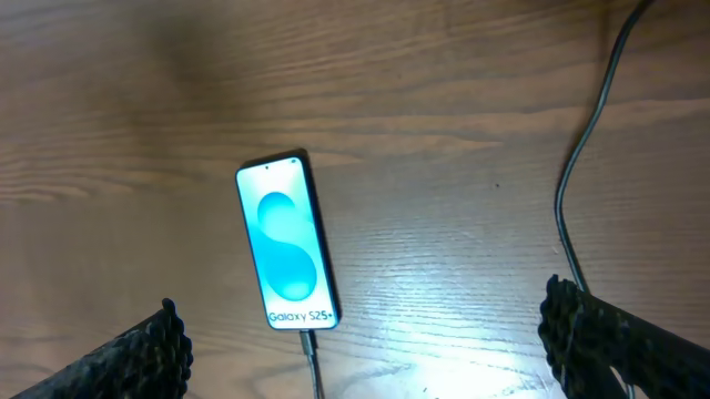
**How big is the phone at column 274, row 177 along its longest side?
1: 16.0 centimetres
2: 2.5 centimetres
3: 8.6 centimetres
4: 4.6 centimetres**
1: 16.0 centimetres

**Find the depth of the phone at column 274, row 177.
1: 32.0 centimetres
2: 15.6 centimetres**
1: 32.0 centimetres

